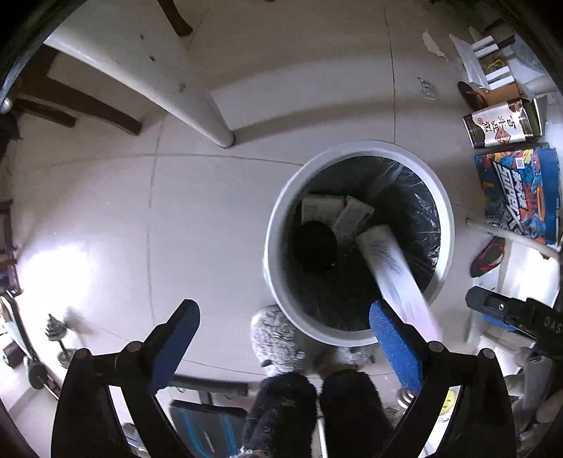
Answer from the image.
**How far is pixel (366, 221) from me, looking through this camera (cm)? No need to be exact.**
The depth is 38 centimeters.

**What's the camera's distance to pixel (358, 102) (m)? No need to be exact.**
It's roughly 0.43 meters from the lens.

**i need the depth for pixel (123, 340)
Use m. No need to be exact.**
The camera is 0.53 meters from pixel (123, 340).

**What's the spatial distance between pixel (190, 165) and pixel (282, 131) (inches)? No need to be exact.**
The distance is about 9 inches.

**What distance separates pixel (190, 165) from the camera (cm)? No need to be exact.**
The depth is 45 centimeters.

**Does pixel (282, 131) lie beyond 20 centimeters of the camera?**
yes

